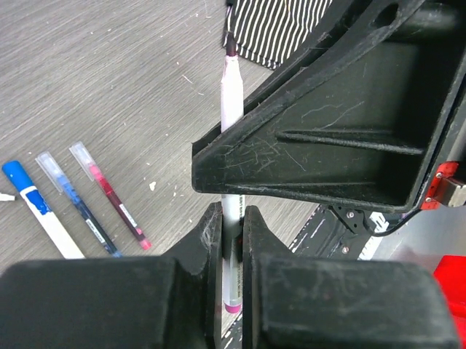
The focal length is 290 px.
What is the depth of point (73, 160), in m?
0.313
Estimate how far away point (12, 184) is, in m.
0.286
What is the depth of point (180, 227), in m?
0.348
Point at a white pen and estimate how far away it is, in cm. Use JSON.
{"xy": [231, 81], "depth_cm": 9.7}
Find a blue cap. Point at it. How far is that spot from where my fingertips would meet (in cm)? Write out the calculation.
Where the fingertips would meet: pixel (229, 208), depth ≈ 14.9 cm
Blue cap: pixel (12, 169), depth ≈ 27.9 cm
Forward = object depth - fingertip depth = 27.9 - 14.9 = 13.0 cm
Right of the fingertips ≈ -21.6 cm
Down from the fingertips ≈ -2.4 cm
Distance = sqrt(forward^2 + right^2 + down^2) = sqrt(13.0^2 + (-21.6)^2 + (-2.4)^2) = 25.3 cm
